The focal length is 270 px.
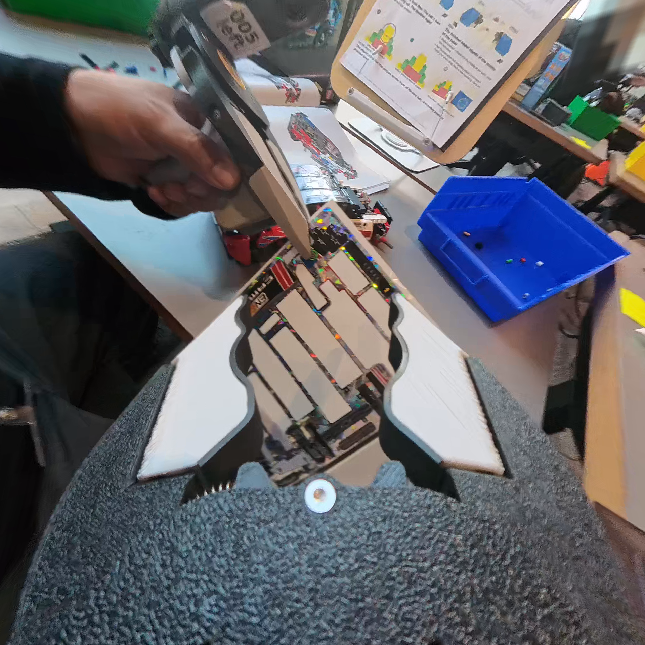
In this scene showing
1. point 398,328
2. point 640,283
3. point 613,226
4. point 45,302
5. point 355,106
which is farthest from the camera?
point 613,226

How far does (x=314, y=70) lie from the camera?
658mm

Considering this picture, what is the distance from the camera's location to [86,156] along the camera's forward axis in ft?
0.642

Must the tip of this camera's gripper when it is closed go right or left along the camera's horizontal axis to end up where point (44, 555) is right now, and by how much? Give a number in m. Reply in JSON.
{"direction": "left", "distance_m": 0.048}

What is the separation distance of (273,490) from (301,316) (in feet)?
0.497

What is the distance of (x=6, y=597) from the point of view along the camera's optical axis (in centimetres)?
19.0

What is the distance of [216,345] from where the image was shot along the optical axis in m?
0.097

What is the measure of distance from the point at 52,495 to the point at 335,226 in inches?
12.24

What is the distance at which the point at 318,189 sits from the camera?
326mm

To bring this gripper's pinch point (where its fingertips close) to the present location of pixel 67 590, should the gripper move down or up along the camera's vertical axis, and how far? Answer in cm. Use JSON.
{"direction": "down", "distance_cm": 5.7}

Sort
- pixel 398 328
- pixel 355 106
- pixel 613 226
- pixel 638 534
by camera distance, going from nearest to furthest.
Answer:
pixel 398 328 → pixel 638 534 → pixel 355 106 → pixel 613 226

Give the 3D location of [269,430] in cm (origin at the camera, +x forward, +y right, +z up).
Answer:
(20.9, -4.1, -8.3)

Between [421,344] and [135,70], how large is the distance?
28.06 inches

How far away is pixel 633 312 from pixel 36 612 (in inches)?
22.84

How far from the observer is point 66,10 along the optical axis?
493mm

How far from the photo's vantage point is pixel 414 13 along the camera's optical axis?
507 millimetres

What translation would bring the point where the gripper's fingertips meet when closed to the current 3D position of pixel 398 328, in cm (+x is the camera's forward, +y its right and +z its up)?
(-4.6, 3.0, -1.6)

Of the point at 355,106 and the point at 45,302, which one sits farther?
the point at 355,106

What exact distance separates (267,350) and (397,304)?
0.379ft

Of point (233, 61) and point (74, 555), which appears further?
point (233, 61)

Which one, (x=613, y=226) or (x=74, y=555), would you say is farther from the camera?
(x=613, y=226)

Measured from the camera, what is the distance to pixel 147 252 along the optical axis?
0.944 ft

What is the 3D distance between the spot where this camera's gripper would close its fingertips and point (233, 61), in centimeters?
20.9

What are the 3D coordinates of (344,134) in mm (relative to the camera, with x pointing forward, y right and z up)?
(579, 47, 402)

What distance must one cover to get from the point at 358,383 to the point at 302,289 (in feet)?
0.259

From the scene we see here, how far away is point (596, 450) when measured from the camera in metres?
0.239

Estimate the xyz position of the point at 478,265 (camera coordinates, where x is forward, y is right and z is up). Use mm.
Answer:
(377, 217, 79)
